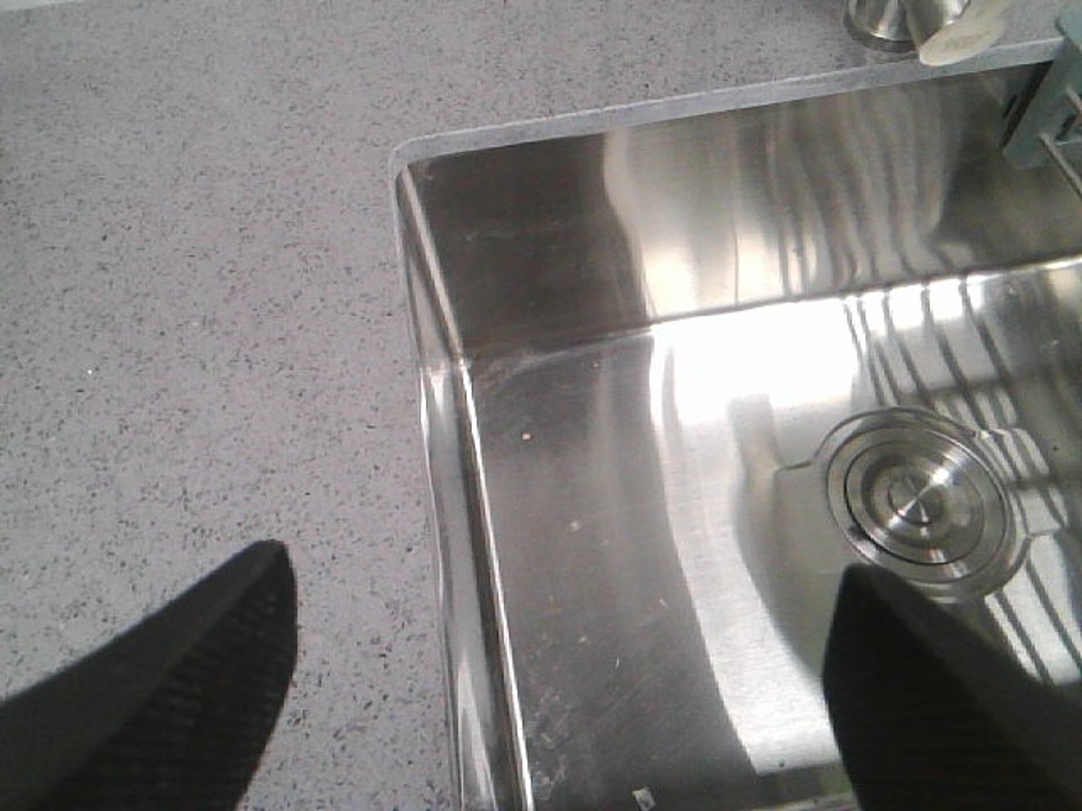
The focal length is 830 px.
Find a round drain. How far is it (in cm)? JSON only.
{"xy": [918, 502], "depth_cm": 52.4}
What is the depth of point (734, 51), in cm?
46.5
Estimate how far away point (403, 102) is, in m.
0.457
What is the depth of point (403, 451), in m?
0.344
